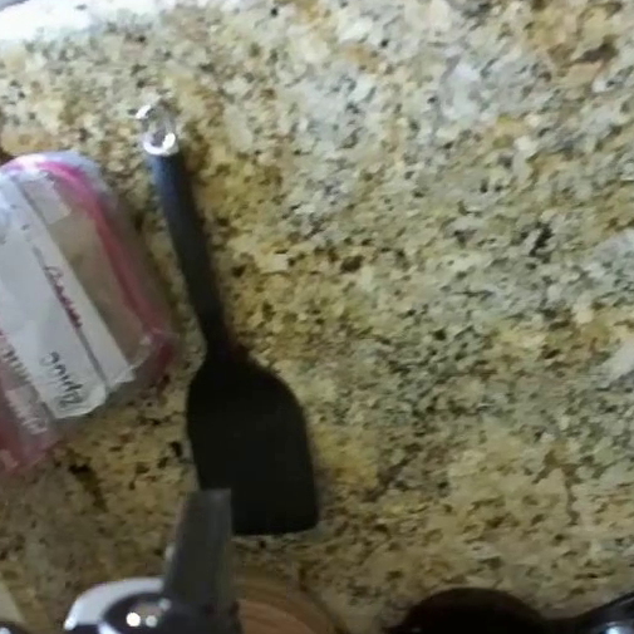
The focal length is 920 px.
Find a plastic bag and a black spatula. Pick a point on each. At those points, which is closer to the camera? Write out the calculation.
Plastic bag: at (30, 301), depth: about 59.9 cm
Black spatula: at (251, 440), depth: about 72.3 cm
Depths: 59.9 < 72.3
Closer to the camera: plastic bag
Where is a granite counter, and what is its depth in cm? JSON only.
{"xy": [569, 250], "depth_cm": 61.2}
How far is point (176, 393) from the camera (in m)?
0.721
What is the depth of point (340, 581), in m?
0.819
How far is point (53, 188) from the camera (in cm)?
58.7
